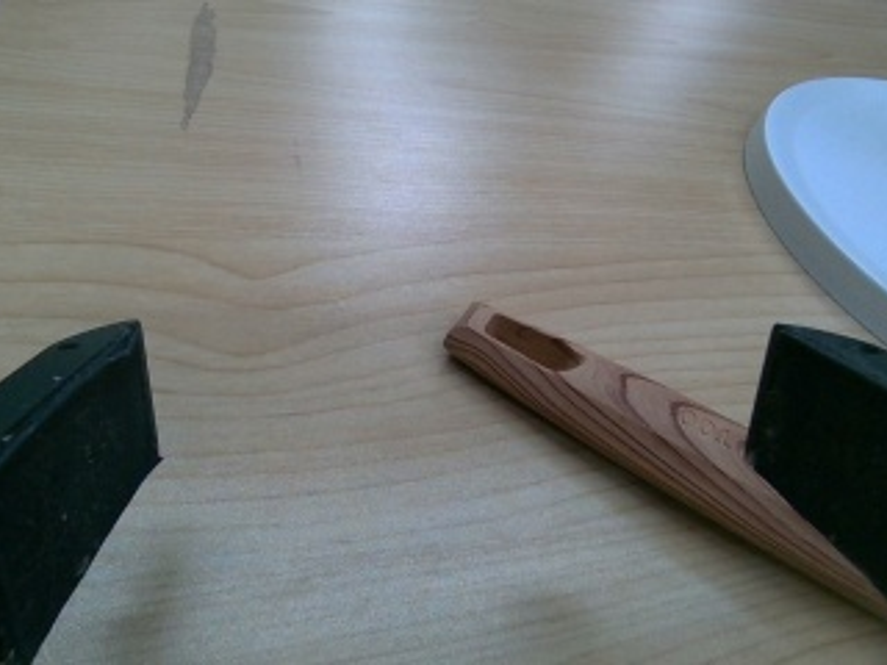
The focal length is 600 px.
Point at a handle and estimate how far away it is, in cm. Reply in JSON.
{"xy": [627, 417], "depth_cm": 13.2}
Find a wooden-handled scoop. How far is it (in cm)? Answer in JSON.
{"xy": [708, 458], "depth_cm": 12.5}
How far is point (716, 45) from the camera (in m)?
0.317
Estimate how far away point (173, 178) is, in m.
0.179
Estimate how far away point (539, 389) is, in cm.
13.9
